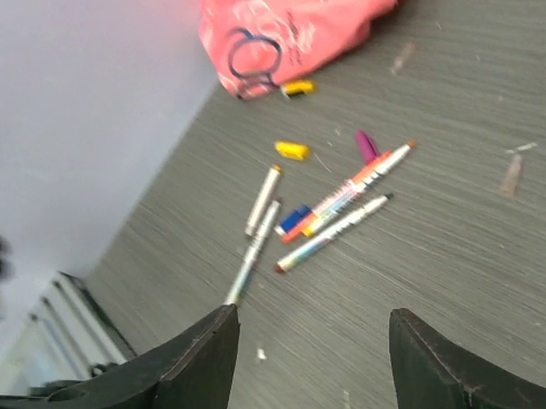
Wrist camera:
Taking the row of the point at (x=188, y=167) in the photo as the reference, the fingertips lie below it.
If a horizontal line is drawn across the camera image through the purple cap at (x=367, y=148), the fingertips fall below it.
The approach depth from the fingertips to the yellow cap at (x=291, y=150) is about 31.6 centimetres.
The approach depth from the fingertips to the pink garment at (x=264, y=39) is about 43.0 centimetres.
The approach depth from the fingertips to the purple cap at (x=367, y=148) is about 27.7 centimetres.
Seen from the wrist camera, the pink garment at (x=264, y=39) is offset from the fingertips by 6.0 centimetres to the left.
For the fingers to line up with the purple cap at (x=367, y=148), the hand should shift 4.9 centimetres to the right.
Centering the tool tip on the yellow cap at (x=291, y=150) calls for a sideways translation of 2.7 centimetres to the left.
